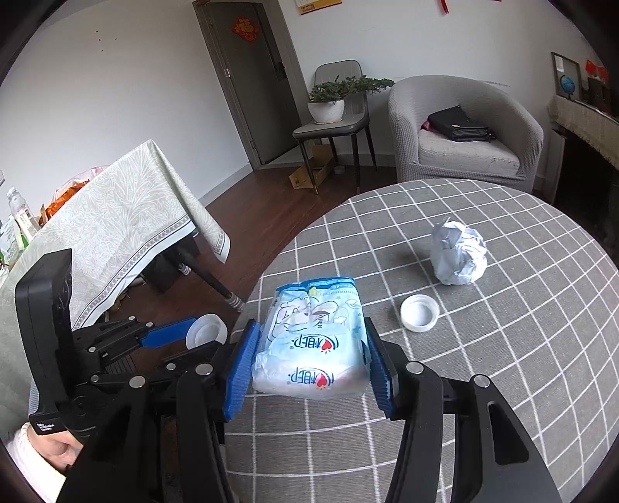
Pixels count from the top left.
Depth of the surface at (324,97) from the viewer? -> roughly 41.0 inches
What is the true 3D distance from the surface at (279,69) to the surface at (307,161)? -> roughly 67.9 inches
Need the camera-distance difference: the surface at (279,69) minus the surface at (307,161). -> roughly 25.6 inches
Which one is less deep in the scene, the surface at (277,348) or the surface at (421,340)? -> the surface at (277,348)
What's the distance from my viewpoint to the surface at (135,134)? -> roughly 48.7 inches
